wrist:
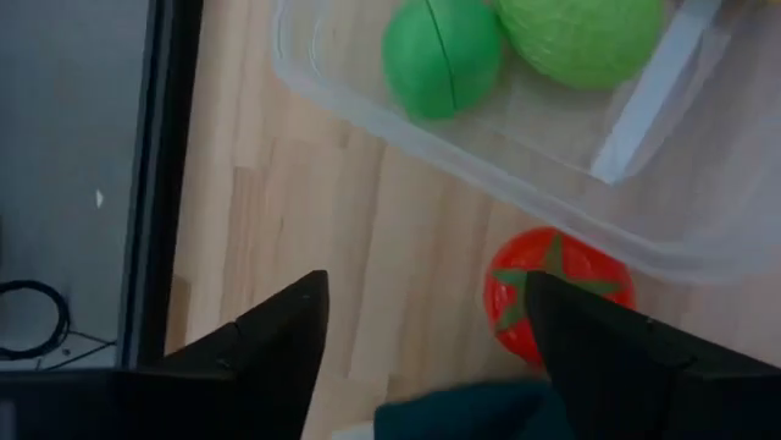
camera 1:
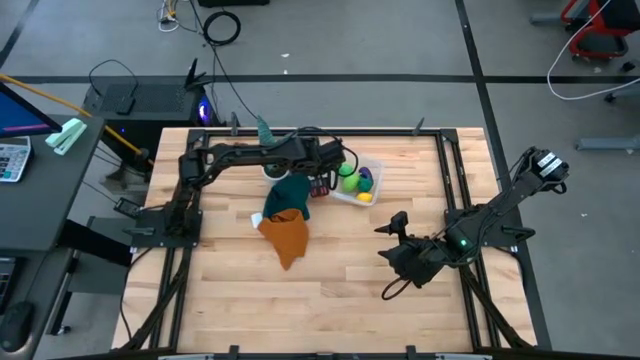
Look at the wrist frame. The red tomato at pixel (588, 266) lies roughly 56mm from the fingertips.
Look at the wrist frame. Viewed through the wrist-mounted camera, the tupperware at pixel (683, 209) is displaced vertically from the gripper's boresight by 8mm up.
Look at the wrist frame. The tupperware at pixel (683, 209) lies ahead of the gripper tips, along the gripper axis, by 52mm.
